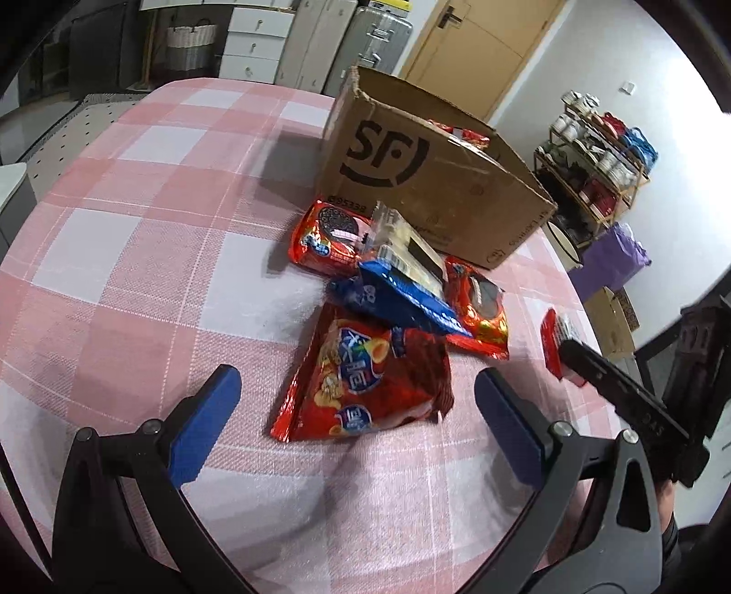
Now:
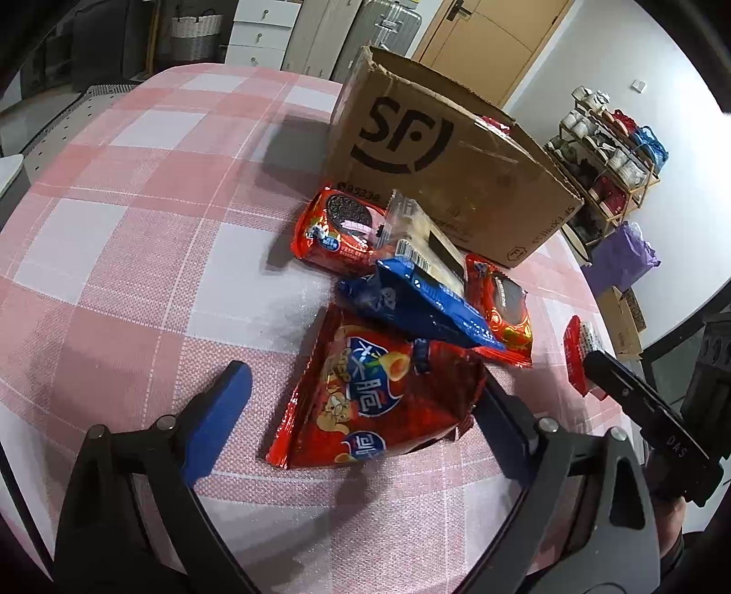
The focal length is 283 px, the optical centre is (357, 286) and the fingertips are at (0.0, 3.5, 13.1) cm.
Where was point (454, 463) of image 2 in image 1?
[436, 442]
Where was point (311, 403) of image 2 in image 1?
[309, 384]
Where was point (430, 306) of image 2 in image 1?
[404, 300]
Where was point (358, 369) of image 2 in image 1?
[347, 353]
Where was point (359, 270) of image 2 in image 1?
[347, 272]
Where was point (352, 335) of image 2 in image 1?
[343, 327]
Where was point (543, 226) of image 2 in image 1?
[519, 230]
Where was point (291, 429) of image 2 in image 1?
[293, 407]
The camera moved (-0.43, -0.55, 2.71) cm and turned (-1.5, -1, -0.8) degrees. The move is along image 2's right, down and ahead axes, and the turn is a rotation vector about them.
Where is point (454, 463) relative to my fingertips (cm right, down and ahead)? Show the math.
Match in image 1: (436, 442)
Lens distortion: too large to triangulate
Estimated depth ≈ 14.4 cm
Right of the camera ≈ 6.1 cm
Down from the camera ≈ 11.1 cm
From the fingertips = (right, down, depth) - fingertips = (6.1, 11.1, 14.4) - (0.0, 3.5, 13.1) = (6.1, 7.6, 1.3) cm
Between the fingers? no
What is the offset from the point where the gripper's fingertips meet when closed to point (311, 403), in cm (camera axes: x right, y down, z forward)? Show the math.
Match in image 1: (309, 384)
Lens distortion: too large to triangulate
Estimated depth ≈ 11.8 cm
Right of the camera ≈ -2.1 cm
Down from the camera ≈ 5.2 cm
From the fingertips = (right, down, depth) - fingertips = (-2.1, 5.2, 11.8) - (0.0, 3.5, 13.1) = (-2.1, 1.7, -1.3) cm
Between the fingers? maybe
